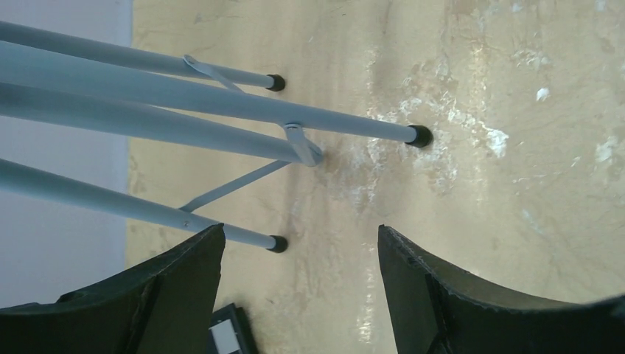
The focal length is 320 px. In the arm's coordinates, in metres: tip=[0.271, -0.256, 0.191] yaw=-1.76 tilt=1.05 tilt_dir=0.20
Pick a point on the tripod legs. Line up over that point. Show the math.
Tripod legs: pixel (222, 96)
Where the gripper would land: (411, 220)
Gap right in the picture ~ -0.032 m
Gap up in the picture ~ 0.064 m
Picture right, in the arm's axes = (cos(yaw), sin(yaw)) = (cos(-1.76), sin(-1.76)) = (-0.188, -0.982)
Picture up, in the arm's axes = (-sin(yaw), cos(yaw)) = (0.982, -0.188)
Move = gap right * picture right + gap up * picture up = -0.032 * (-0.188, -0.982) + 0.064 * (0.982, -0.188) = (0.069, 0.019) m
Target = tip + move = (0.271, -0.256) + (0.069, 0.019) = (0.340, -0.237) m
Length of the move = sqrt(0.069**2 + 0.019**2) = 0.072 m
Lined up to begin with (within 0.02 m)? 0.072 >= 0.02, so no
